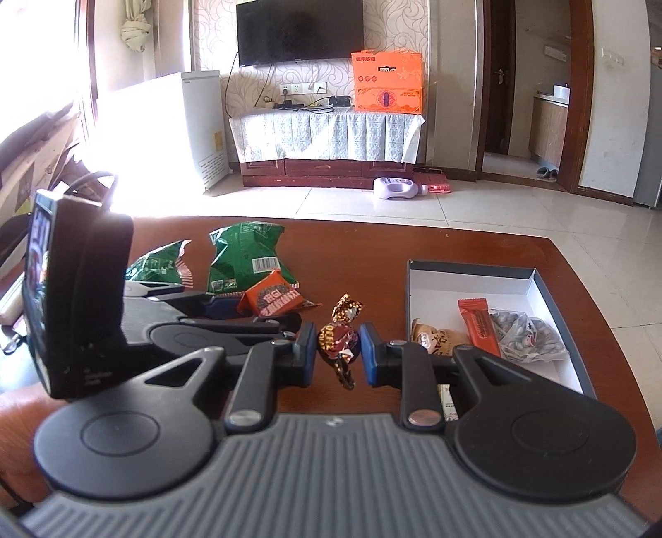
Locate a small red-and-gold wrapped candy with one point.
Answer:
[337, 342]

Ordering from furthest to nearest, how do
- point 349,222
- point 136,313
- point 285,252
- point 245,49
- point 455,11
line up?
point 245,49 > point 455,11 > point 349,222 > point 285,252 > point 136,313

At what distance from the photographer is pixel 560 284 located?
36.2cm

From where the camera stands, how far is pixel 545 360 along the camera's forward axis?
0.228 m

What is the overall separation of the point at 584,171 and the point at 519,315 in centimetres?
259.8

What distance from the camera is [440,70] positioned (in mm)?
1741

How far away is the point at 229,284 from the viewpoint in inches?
13.75

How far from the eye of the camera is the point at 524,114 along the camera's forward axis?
2.734m

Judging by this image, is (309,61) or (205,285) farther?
(309,61)

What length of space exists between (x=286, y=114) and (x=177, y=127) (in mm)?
692

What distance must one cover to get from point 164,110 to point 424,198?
5.645 feet

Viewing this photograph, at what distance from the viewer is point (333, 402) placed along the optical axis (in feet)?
0.806

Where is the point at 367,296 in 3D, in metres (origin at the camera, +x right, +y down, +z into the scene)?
(0.037, 0.052, 0.366)

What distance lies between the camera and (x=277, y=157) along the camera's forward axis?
1899mm

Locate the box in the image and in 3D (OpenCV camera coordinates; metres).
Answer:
(513, 292), at (0.225, 0.050, 0.343)

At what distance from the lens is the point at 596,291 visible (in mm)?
972

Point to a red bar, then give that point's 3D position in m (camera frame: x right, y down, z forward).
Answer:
[478, 327], at (0.135, 0.071, 0.265)

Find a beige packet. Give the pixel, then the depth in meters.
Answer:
(435, 337), 0.240 meters

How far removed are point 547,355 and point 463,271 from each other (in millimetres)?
147

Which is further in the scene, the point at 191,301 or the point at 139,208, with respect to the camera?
the point at 139,208

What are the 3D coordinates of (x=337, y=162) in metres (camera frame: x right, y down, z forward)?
(0.006, -0.571, 1.863)
